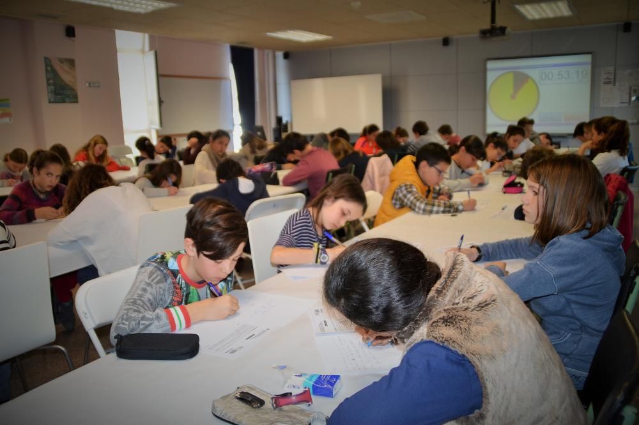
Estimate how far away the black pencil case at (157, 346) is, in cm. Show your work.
Edges: (115, 346), (199, 346)
Actual size ≈ 24.5 cm
Size in pixels = 199 - 115 = 84 px
Focal length ≈ 510 px
Distance = focal length · actual size / size in pixels = 510 · 24.5 / 84 = 148.8 cm
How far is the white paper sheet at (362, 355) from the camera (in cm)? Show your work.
Edges: (319, 353), (401, 353)
Actual size ≈ 24.3 cm
Size in pixels = 401 - 319 = 82 px
Distance = focal length · actual size / size in pixels = 510 · 24.3 / 82 = 151.1 cm
